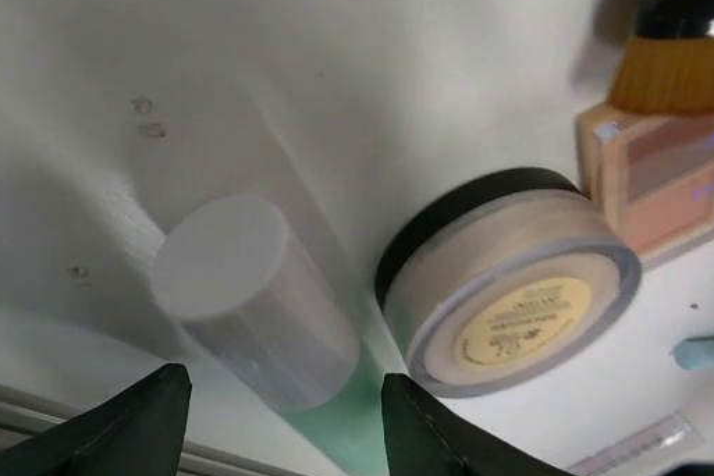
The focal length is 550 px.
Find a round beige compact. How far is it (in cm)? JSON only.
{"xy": [508, 274], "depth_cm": 11.9}
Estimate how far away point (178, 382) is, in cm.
13.9
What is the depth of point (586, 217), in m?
0.124
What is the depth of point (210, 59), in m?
0.090
